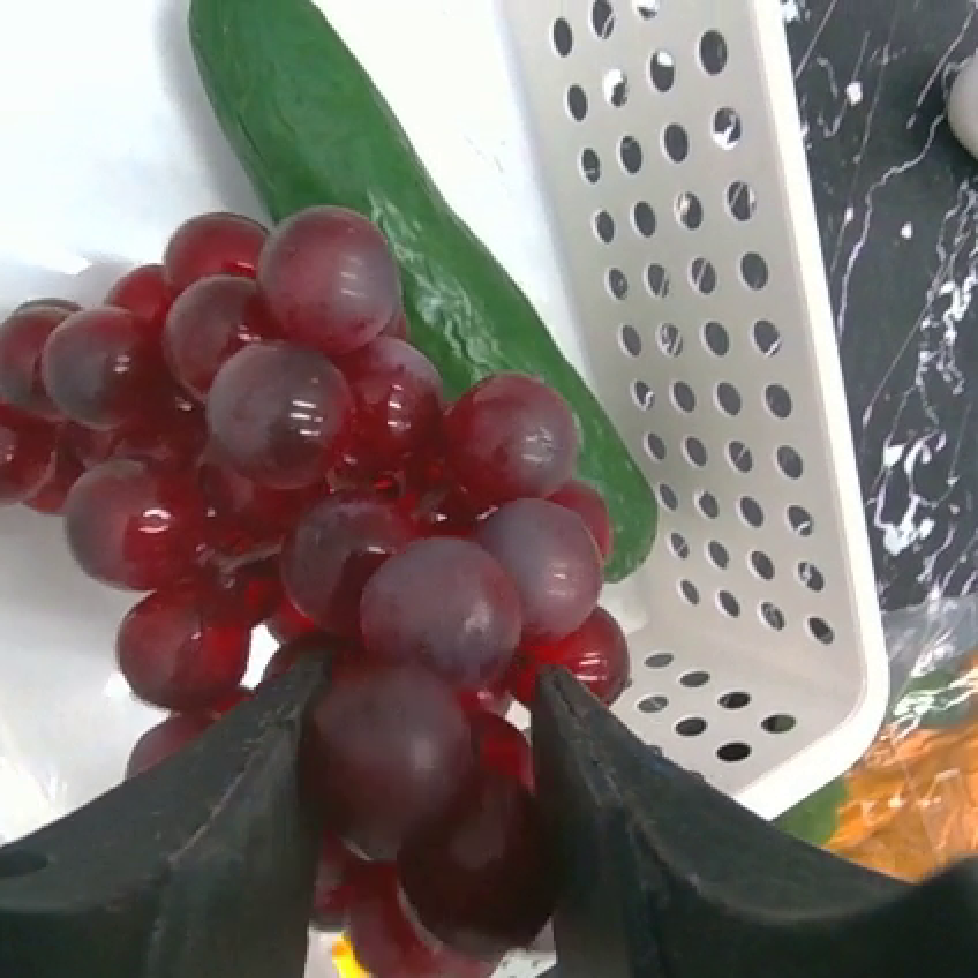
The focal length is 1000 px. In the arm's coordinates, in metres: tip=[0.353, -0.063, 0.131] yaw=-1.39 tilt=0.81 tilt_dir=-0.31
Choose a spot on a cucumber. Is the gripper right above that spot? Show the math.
Cucumber: at (307, 121)
Going straight down, the gripper lands at: (427, 681)
Error right in the image: about 0.010 m (measured in the arm's xy plane; from this camera angle, the point appears left of the landing spot)
Error up in the image: about 0.096 m
Image right, in the arm's axes = (cos(yaw), sin(yaw)) = (cos(-1.39), sin(-1.39)) = (0.180, -0.984)
Image up, in the arm's axes = (-sin(yaw), cos(yaw)) = (0.984, 0.180)
Move = error right * image right + error up * image up = 0.010 * (0.180, -0.984) + 0.096 * (0.984, 0.180) = (0.096, 0.007) m
Goal = tip + move = (0.353, -0.063) + (0.096, 0.007) = (0.449, -0.056) m
Length of the move = sqrt(0.096^2 + 0.007^2) = 0.096 m
Lined up (within 0.02 m)? 0.096 >= 0.02, so no
